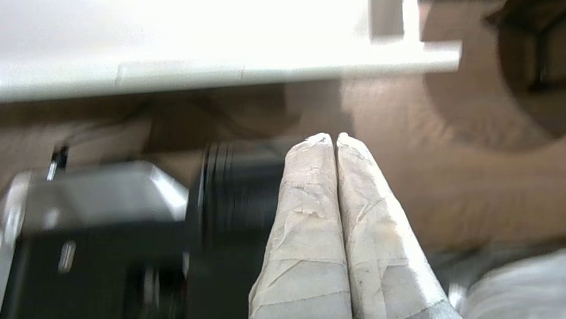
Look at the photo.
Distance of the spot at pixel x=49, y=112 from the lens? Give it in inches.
38.4 inches
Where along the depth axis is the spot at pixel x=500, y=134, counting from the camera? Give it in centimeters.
103.1 centimeters
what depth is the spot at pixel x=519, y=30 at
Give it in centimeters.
100.6 centimeters
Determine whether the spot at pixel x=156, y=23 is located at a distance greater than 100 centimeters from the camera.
no
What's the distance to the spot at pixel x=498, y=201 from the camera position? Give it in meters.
1.049 meters
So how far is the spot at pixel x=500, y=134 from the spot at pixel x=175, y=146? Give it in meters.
0.819 meters
